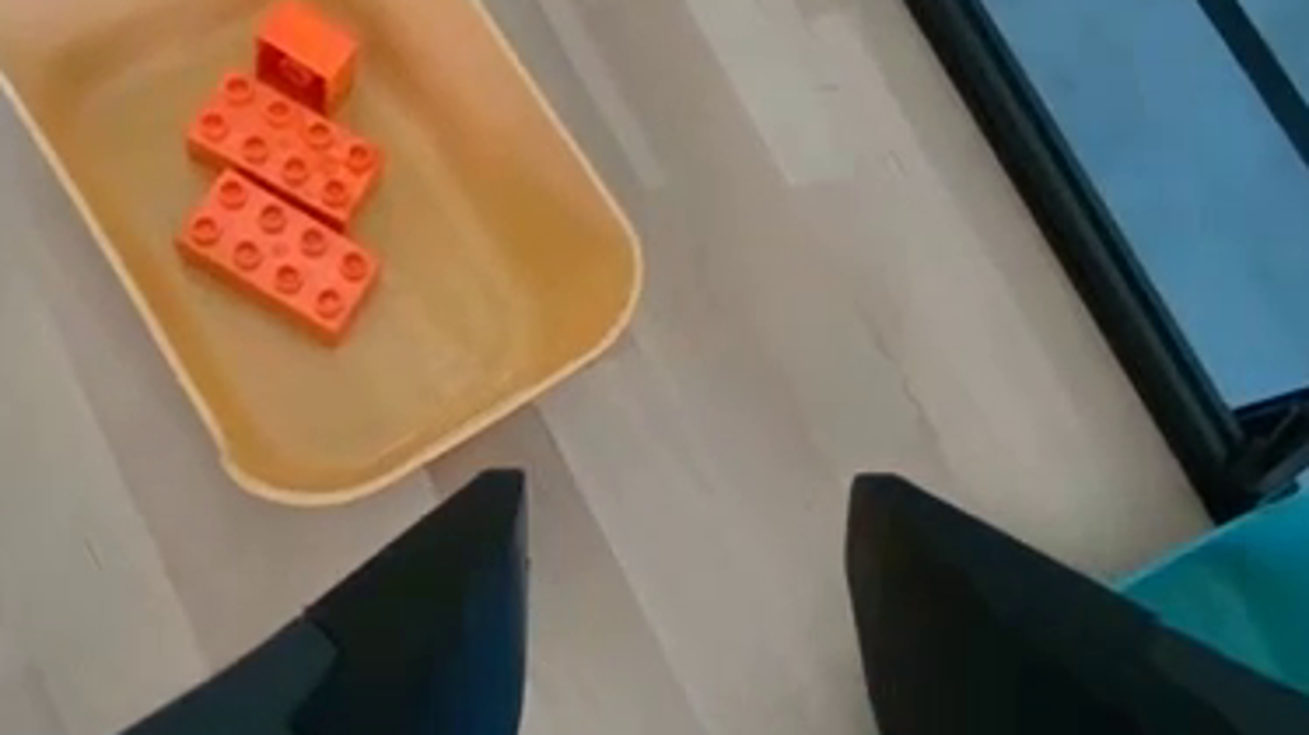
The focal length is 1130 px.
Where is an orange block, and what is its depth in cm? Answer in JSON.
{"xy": [288, 260], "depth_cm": 39.8}
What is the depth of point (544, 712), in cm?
39.8
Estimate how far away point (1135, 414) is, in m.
0.49
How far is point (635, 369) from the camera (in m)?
0.44
